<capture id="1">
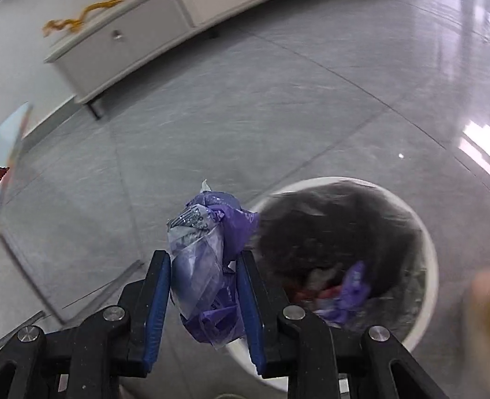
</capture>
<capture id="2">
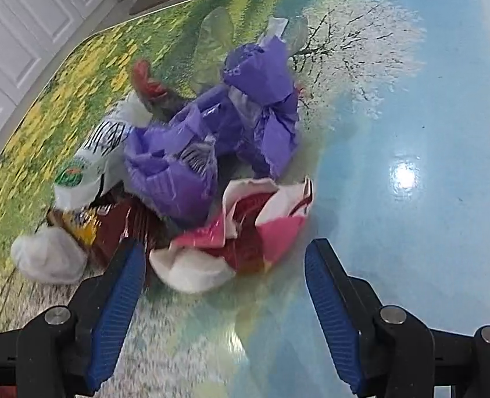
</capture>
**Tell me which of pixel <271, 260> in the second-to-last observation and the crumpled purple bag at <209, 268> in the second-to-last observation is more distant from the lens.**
pixel <271, 260> in the second-to-last observation

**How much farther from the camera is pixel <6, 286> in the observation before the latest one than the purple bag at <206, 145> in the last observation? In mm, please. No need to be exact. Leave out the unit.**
619

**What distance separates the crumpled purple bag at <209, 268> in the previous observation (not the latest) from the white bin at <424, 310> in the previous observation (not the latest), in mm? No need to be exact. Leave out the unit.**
243

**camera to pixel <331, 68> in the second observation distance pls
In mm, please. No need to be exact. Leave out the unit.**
205

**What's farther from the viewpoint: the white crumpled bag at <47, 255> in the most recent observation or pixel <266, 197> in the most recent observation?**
white crumpled bag at <47, 255> in the most recent observation

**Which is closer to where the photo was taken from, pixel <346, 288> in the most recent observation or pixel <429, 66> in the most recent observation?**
pixel <346, 288> in the most recent observation

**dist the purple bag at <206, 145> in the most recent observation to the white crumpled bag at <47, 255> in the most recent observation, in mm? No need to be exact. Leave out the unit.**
111

